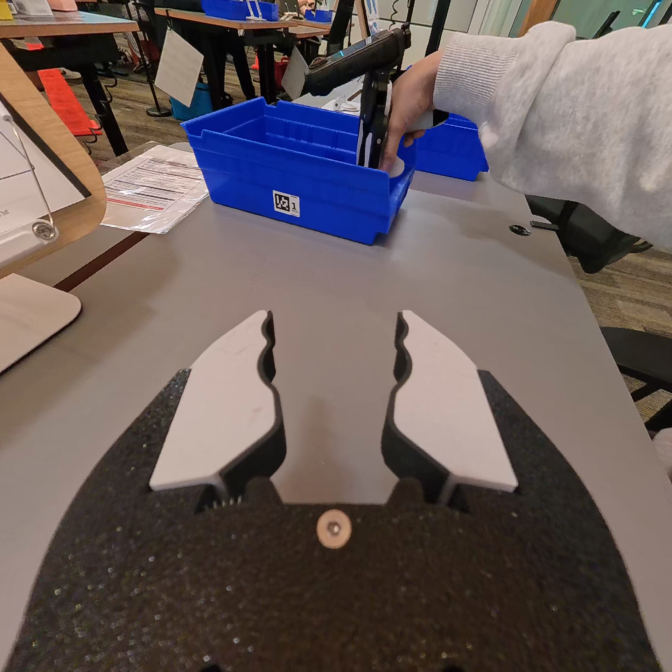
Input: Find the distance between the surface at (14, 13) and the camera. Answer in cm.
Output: 121.1 centimetres
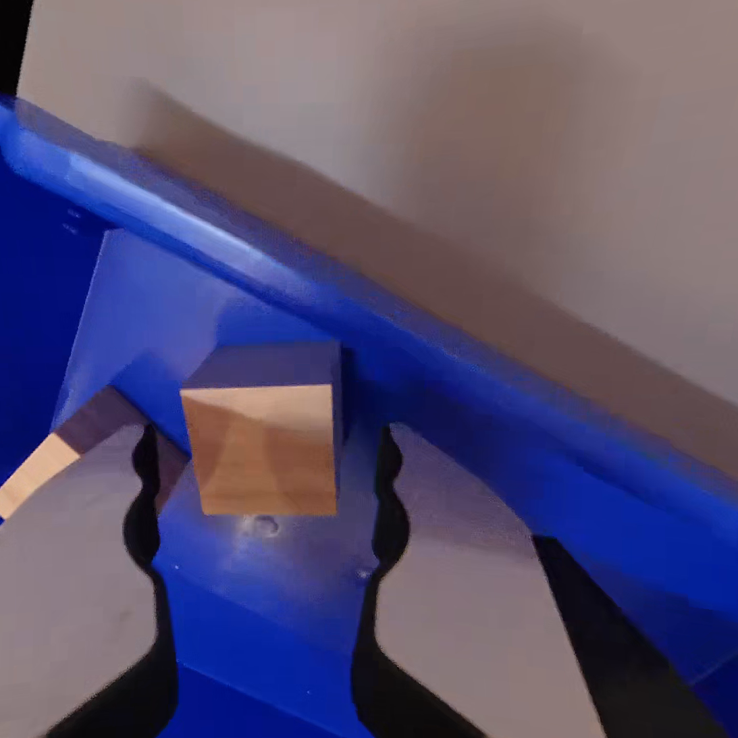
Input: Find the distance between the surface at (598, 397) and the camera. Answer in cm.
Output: 18.2 centimetres
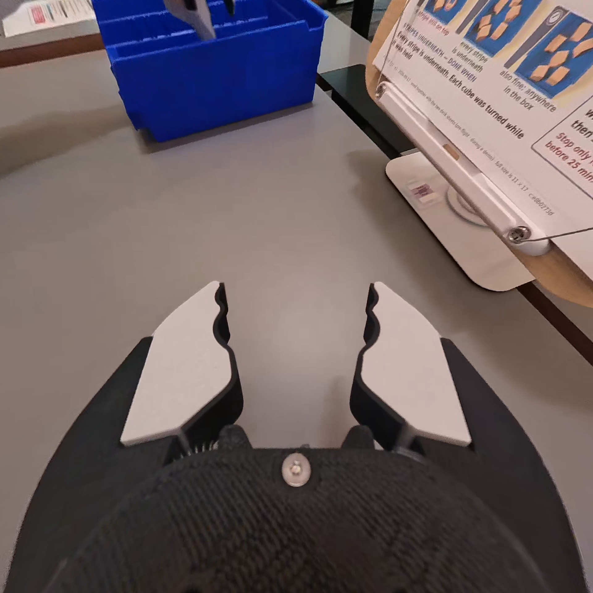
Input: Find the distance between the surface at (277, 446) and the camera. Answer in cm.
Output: 20.3 centimetres
